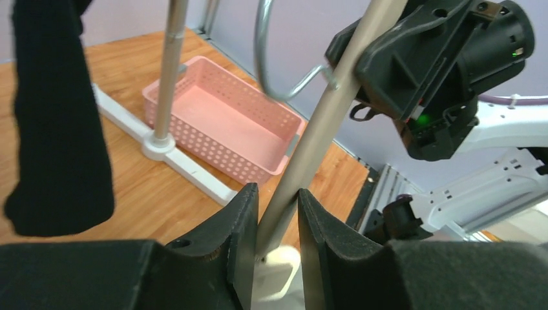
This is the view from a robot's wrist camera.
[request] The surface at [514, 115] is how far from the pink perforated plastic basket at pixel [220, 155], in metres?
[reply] approx 0.443 m
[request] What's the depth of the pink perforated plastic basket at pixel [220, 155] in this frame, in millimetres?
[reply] 536 mm.
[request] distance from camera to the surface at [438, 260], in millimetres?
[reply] 33 mm, roughly.
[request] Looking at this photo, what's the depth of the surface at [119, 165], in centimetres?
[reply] It's about 48.7 cm away.
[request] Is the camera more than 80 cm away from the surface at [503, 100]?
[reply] No.
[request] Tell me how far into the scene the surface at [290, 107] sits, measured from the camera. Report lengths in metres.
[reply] 0.883 m or so.
